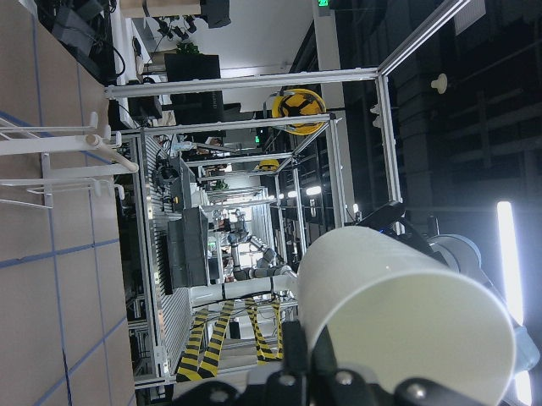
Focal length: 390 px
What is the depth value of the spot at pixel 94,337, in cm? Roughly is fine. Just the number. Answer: 93
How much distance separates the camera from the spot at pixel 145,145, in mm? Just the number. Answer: 1821
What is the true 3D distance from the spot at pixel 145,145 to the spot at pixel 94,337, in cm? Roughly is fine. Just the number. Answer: 108
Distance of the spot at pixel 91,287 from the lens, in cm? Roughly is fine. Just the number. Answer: 95
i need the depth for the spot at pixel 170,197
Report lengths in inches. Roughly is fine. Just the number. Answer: 84
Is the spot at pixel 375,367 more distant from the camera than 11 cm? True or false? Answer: True.
